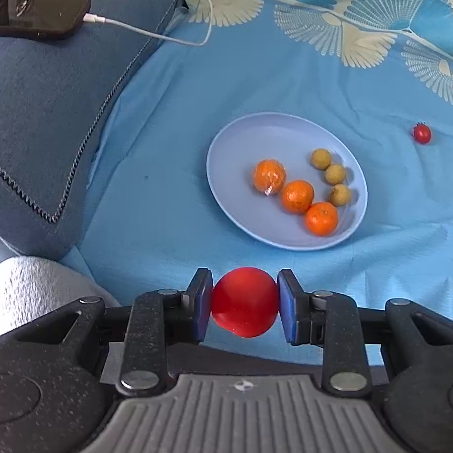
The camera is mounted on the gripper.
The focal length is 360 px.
> Give your best guess for how wide the pale blue plate is. Round it.
~8 inches
> Which is further into the scene, the phone or the small red tomato at [244, 300]?
The phone
